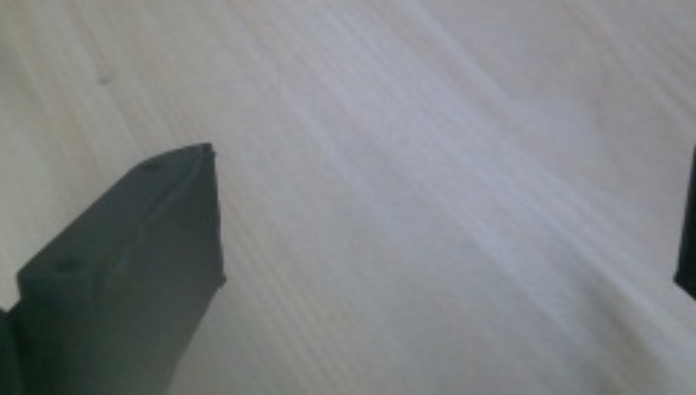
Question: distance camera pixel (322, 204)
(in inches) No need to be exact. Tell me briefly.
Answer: The distance from the camera to pixel (322, 204) is 6 in.

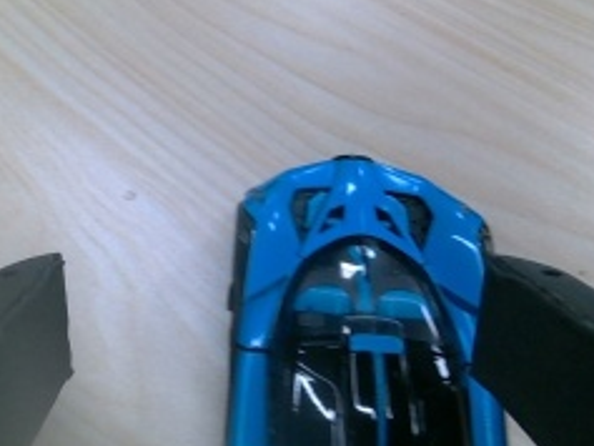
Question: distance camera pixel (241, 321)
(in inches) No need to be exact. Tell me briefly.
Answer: The distance from the camera to pixel (241, 321) is 5 in.

